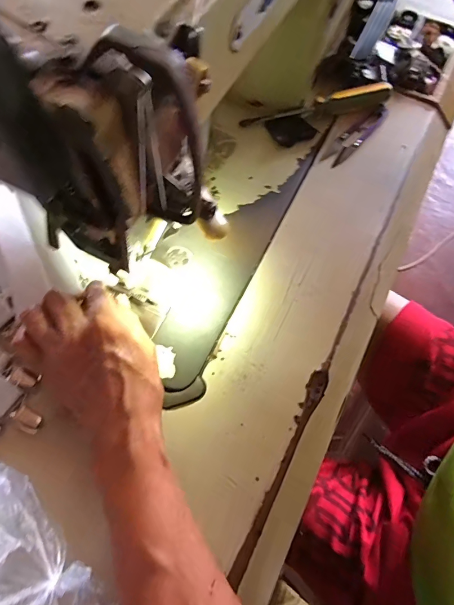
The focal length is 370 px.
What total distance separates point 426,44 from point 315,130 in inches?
7.83

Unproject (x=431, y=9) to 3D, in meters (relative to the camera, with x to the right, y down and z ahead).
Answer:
(0.268, -0.384, 0.491)

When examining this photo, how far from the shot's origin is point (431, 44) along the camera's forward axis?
18.32 inches

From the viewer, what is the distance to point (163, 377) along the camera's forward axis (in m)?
0.314

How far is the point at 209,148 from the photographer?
16.29 inches

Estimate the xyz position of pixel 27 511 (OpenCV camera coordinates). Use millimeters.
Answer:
(-132, 137, 247)

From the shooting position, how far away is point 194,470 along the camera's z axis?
0.282 m

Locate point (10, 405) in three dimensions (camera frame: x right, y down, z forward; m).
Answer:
(-0.172, 0.082, 0.298)

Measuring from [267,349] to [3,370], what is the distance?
0.218 m

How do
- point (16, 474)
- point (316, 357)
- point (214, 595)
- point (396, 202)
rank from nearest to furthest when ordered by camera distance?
point (214, 595) → point (16, 474) → point (316, 357) → point (396, 202)

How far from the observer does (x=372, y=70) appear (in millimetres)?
437

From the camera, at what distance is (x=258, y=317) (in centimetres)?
33.5

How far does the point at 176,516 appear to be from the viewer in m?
0.239

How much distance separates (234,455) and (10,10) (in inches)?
11.52

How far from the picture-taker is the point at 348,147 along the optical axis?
0.410 metres

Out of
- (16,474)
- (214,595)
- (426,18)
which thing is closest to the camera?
(214,595)

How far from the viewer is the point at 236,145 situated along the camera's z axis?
41.2cm

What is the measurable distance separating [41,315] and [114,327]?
60mm

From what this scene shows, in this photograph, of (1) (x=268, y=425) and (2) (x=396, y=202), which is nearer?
(1) (x=268, y=425)

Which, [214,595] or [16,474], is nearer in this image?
[214,595]

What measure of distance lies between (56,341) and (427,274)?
4.068 feet

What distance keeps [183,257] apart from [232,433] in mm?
166

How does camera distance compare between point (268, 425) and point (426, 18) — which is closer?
point (268, 425)
